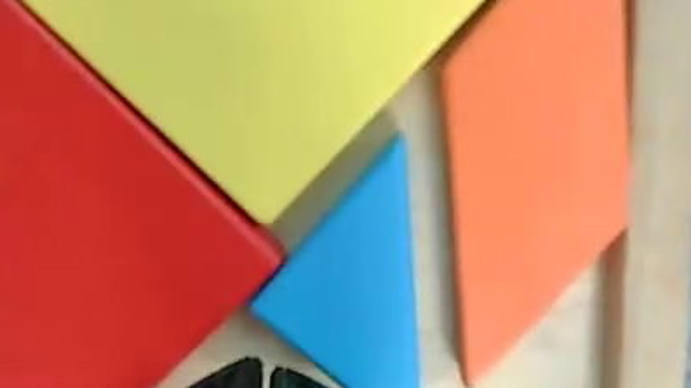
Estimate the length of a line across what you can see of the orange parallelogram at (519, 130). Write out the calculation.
Real span ~ 2.6 cm
Edges: (445, 131), (630, 129)
Apparent span = sqrt((630 - 445)**2 + (131 - 129)**2) = 185 px
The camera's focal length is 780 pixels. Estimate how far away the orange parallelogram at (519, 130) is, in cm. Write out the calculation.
Depth = focal length * real span / apparent span = 780 * 2.6 / 185 = 11.0 cm
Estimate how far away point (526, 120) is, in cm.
11.0
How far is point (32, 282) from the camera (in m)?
0.12
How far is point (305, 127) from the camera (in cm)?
11.2
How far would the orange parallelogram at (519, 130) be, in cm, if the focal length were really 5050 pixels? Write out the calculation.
Depth = focal length * real span / apparent span = 5050 * 2.6 / 185 = 71.0 cm
